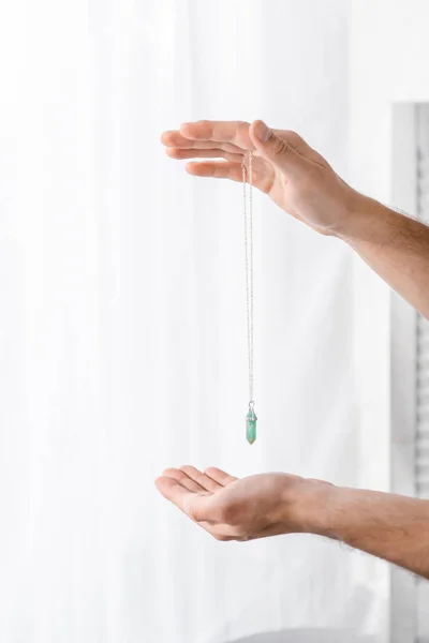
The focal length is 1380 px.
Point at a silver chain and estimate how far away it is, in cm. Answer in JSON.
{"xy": [248, 263], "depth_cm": 126.0}
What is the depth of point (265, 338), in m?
1.285
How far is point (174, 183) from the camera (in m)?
1.158
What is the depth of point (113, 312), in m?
1.112
